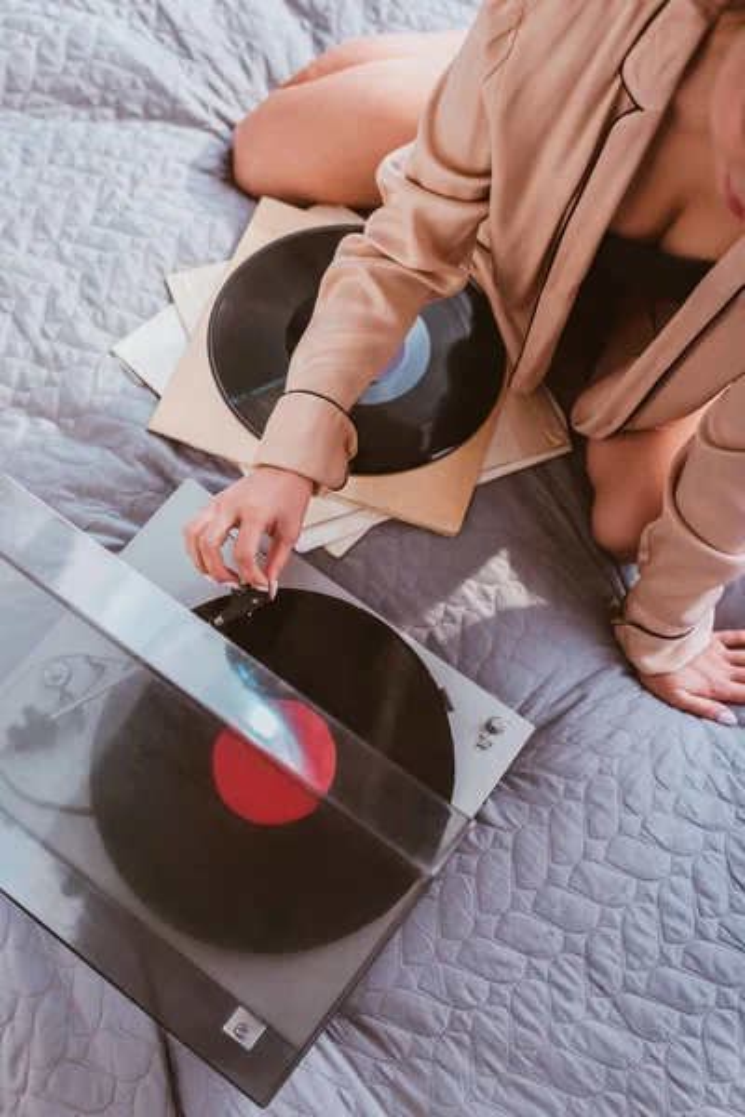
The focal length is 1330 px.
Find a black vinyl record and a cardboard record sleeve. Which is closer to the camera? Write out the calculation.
Black vinyl record: at (293, 855), depth ≈ 100.5 cm
Cardboard record sleeve: at (239, 445), depth ≈ 132.3 cm
Comparison: 100.5 < 132.3
Closer: black vinyl record
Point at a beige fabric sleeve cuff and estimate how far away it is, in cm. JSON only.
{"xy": [310, 440], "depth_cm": 116.4}
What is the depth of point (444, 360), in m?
1.356
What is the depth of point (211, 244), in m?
1.427
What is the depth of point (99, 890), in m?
1.031
